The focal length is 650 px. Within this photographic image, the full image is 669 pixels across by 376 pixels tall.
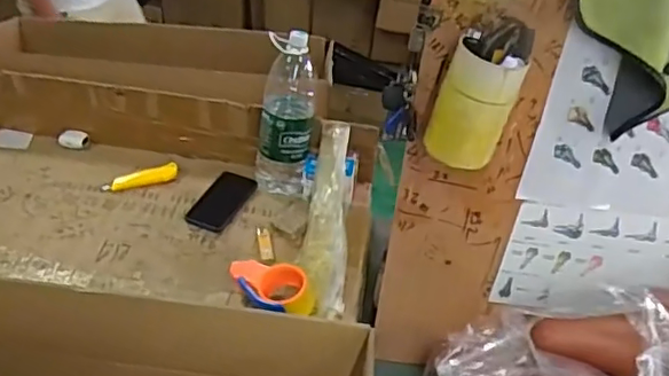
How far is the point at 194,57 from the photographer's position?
79.42 inches

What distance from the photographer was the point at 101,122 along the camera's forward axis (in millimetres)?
1353

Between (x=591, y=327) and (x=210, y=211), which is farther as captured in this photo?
(x=210, y=211)

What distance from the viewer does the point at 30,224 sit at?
1.150m

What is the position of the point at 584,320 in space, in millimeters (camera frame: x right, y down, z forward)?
(334, 177, 866)

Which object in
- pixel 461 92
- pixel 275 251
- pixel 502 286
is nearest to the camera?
pixel 461 92

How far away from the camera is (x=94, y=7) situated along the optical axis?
194.9cm

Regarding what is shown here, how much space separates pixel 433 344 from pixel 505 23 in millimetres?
548

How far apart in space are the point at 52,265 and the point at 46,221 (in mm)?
106

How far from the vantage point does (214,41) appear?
206.0 centimetres

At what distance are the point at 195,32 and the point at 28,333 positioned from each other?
1.063 meters

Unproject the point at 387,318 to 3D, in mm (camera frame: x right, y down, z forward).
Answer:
(86, 209, 1044)

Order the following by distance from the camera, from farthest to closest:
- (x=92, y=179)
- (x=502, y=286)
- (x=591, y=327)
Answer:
1. (x=92, y=179)
2. (x=502, y=286)
3. (x=591, y=327)

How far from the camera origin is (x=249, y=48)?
2.112m

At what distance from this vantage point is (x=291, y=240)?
118.2 cm

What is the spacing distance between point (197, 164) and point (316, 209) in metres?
0.289

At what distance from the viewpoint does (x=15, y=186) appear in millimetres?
1218

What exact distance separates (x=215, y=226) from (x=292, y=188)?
0.186 m

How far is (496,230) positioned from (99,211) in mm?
717

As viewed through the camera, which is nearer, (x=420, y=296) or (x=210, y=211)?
(x=420, y=296)

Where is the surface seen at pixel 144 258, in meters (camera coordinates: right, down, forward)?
(-0.327, 0.121, 1.119)

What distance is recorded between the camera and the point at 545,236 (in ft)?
3.004

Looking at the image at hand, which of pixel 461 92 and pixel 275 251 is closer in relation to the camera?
pixel 461 92
